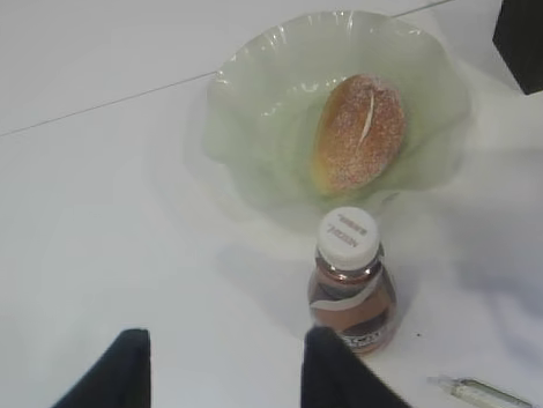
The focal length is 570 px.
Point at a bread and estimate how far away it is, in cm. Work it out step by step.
Location: (361, 127)
Endpoints: (345, 190), (374, 77)
Size in pixels = sqrt((374 - 345)^2 + (190 - 77)^2) = 117 px
Actual size ≈ 9.8 cm
Distance from the camera = focal length * actual size / size in pixels = 570 * 9.8 / 117 = 47.7 cm
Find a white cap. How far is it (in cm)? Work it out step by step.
Location: (348, 240)
Endpoints: (348, 207), (348, 269)
Size in pixels = 269 - 207 = 62 px
Actual size ≈ 3.3 cm
Distance from the camera = focal length * actual size / size in pixels = 570 * 3.3 / 62 = 30.3 cm
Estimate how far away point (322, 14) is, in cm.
52.7
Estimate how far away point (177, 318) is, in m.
0.476
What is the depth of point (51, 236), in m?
0.546
